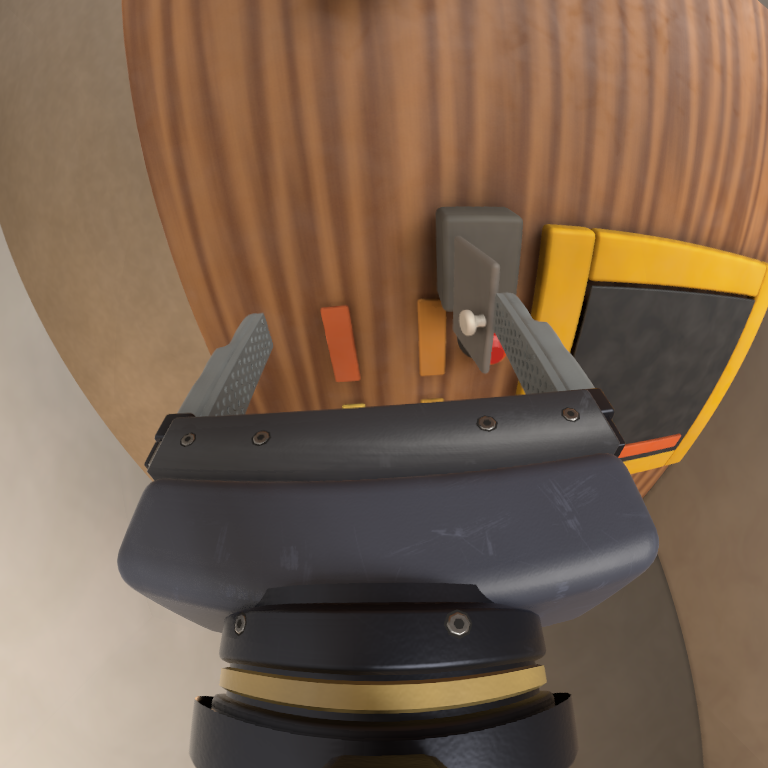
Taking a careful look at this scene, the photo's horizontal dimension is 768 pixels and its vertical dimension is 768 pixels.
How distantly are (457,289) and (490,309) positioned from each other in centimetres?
5.1

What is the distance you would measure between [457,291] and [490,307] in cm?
5.1

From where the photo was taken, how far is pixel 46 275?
0.94 meters

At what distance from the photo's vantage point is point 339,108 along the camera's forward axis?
0.22 meters

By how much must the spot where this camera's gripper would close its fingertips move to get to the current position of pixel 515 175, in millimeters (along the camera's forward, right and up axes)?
(94, 121, 157)

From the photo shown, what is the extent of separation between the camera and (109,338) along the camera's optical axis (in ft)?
3.88

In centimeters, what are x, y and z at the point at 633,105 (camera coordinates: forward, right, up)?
(18.8, 23.9, 26.7)

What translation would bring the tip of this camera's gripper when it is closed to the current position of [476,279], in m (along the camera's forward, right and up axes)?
(0.040, 0.059, 0.034)

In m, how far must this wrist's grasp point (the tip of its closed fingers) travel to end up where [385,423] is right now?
0.10

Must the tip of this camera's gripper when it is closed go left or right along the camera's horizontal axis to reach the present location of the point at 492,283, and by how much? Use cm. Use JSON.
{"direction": "right", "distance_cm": 6.4}

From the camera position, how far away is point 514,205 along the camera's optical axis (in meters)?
0.27

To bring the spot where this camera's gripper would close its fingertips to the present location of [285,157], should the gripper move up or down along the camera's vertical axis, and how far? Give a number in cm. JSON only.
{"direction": "up", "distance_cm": 16.6}

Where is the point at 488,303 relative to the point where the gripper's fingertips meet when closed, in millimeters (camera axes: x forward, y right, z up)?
(32, 64, 16)

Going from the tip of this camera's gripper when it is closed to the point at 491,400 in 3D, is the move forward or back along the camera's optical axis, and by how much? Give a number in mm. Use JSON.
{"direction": "back", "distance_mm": 84}

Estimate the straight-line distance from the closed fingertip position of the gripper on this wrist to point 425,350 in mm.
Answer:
221

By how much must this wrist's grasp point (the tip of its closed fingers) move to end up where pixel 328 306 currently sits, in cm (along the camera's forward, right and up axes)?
(18.6, -5.5, 4.9)

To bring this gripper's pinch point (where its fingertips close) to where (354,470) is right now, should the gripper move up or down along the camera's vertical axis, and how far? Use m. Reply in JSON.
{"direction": "down", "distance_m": 0.048}

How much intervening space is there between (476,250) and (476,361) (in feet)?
0.25

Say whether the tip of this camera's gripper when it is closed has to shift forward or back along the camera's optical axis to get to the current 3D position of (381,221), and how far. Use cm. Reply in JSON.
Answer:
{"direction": "forward", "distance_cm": 12.8}

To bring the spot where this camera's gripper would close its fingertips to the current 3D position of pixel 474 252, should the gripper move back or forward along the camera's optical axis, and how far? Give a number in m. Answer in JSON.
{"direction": "forward", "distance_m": 0.034}
